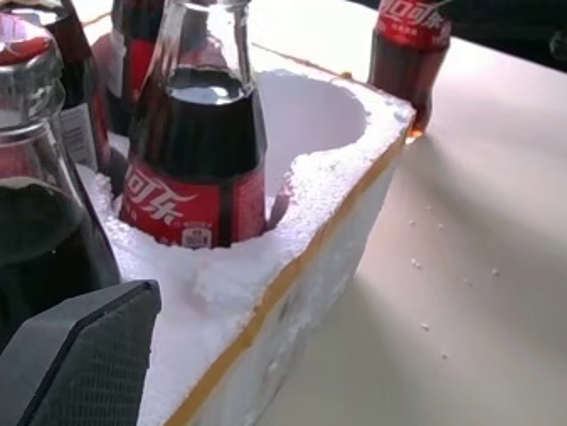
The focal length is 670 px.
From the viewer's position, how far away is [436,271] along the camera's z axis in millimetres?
374

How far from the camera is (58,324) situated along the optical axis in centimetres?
7.9

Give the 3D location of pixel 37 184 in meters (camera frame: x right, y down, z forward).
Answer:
(-0.054, -0.006, 0.149)

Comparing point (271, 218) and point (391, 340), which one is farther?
point (391, 340)

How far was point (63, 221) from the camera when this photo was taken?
15.5cm

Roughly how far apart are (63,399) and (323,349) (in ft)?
0.835

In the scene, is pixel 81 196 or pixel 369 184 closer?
pixel 81 196

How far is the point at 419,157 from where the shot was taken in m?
0.475

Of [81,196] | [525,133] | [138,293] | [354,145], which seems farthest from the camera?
[525,133]

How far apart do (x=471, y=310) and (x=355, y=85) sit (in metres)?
0.137

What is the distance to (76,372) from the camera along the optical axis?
0.239 feet

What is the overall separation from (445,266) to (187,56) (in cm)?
22.5

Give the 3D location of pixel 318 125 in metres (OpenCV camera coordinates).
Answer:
(0.016, -0.039, 0.303)

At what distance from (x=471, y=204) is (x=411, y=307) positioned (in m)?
0.119

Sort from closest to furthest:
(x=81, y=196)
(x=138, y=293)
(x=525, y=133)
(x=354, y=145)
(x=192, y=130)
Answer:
(x=138, y=293) < (x=81, y=196) < (x=192, y=130) < (x=354, y=145) < (x=525, y=133)

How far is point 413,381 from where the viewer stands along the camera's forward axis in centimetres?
30.7

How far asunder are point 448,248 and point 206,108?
8.99 inches

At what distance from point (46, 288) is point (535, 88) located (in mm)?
559

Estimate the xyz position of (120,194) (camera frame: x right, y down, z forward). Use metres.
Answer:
(-0.059, -0.007, 0.247)

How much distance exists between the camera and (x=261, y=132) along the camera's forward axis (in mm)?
225

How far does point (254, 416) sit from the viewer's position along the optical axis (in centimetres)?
26.8

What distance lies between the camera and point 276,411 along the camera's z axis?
28.3 cm

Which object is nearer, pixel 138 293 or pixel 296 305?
pixel 138 293
